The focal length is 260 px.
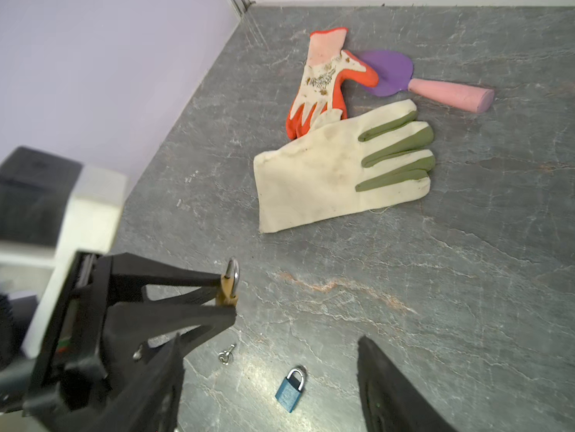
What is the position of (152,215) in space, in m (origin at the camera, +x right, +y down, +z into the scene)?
(-0.288, -0.002, 0.530)

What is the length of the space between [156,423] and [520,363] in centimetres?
31.7

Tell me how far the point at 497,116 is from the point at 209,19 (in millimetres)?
643

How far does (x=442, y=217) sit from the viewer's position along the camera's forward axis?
32.0 centimetres

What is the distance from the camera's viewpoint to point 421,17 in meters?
0.420

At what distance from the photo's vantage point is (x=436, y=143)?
348 mm

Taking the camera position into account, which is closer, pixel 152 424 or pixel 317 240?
pixel 152 424

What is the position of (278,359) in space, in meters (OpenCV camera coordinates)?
(-0.012, 0.173, 0.341)

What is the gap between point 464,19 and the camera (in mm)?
388

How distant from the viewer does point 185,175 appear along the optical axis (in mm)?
525

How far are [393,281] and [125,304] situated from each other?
0.279 meters

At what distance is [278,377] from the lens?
33.5cm

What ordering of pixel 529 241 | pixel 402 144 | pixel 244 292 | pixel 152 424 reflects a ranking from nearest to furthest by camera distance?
pixel 152 424
pixel 529 241
pixel 402 144
pixel 244 292

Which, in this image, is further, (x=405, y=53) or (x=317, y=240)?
(x=405, y=53)

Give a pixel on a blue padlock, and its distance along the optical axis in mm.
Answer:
[290,390], 316 mm

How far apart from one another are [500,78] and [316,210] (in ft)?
0.914

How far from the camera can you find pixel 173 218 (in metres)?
0.500

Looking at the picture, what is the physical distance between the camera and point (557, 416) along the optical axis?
0.241m
